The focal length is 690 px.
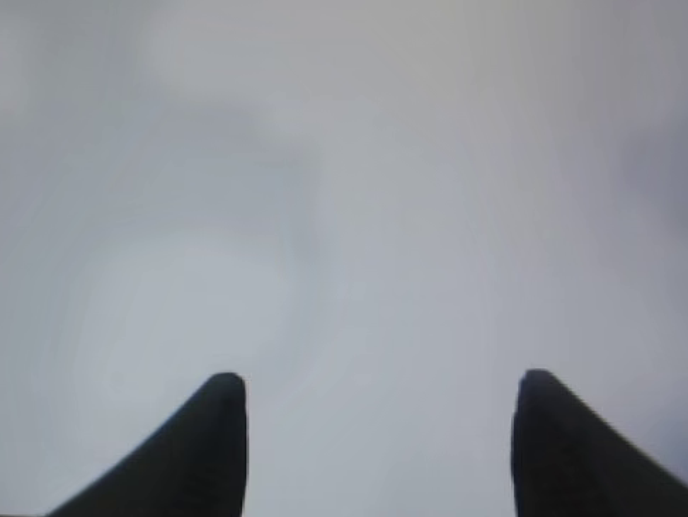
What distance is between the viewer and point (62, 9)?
38.6cm

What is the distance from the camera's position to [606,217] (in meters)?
0.36

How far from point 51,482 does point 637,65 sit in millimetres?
380

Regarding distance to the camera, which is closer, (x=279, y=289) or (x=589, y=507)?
(x=589, y=507)

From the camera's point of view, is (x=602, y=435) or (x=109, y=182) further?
(x=109, y=182)

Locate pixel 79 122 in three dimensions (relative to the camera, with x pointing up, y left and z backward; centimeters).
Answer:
(7.4, 14.3, -38.4)

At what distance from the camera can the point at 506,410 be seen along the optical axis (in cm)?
36.4

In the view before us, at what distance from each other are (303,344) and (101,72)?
0.605ft

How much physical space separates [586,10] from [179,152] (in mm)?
232

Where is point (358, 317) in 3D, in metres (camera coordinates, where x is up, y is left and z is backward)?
(-0.032, -0.008, -0.371)

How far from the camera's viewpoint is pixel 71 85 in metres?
0.39

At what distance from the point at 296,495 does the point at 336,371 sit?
0.07 meters

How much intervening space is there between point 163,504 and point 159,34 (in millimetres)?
347

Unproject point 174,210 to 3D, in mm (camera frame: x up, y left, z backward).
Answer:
(26, 91, -379)

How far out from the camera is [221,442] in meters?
0.10

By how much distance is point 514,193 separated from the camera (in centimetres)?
36.7

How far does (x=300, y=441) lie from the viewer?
1.217ft

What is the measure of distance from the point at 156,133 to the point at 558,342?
24.2cm

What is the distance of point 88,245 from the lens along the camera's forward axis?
1.252ft

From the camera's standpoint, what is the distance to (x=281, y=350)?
14.68 inches

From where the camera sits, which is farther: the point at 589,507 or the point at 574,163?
the point at 574,163
